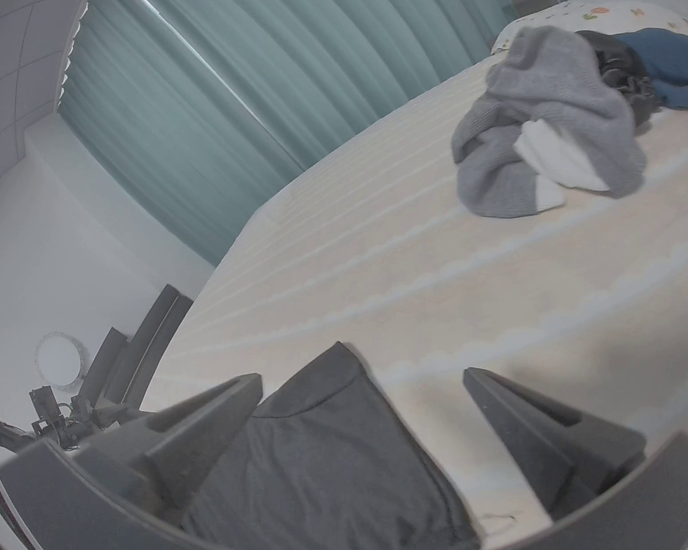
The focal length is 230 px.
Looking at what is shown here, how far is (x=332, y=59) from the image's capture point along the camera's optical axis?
36.30 inches

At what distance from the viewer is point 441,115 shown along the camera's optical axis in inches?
17.34

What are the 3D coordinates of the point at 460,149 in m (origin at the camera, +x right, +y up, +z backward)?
(0.145, 0.156, -0.241)

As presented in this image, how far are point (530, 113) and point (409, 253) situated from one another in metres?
0.201

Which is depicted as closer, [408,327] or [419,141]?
[408,327]

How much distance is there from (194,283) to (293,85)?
6.878ft

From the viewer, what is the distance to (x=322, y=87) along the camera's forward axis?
1.040 meters

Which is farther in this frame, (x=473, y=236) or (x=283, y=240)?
(x=283, y=240)

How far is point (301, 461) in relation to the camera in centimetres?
15.0

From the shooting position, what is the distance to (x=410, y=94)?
1.018 meters

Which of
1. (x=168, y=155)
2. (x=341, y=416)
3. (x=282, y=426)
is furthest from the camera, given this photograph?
(x=168, y=155)

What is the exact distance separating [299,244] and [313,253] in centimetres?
9.0

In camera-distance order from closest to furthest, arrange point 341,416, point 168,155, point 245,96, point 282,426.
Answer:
point 341,416 → point 282,426 → point 245,96 → point 168,155

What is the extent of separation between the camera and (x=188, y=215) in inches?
74.62

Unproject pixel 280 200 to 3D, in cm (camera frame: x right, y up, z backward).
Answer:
(-29.6, 34.3, -101.1)

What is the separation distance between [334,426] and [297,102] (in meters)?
1.496

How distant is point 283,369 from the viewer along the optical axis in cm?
26.1

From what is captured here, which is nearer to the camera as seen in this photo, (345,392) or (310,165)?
(345,392)

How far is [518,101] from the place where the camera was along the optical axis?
15.9 centimetres

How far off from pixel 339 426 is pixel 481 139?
32.7cm

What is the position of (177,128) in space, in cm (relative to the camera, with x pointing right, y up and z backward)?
(-123.8, 103.8, -126.0)

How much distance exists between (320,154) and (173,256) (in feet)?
6.203

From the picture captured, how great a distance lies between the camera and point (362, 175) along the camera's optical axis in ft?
1.635
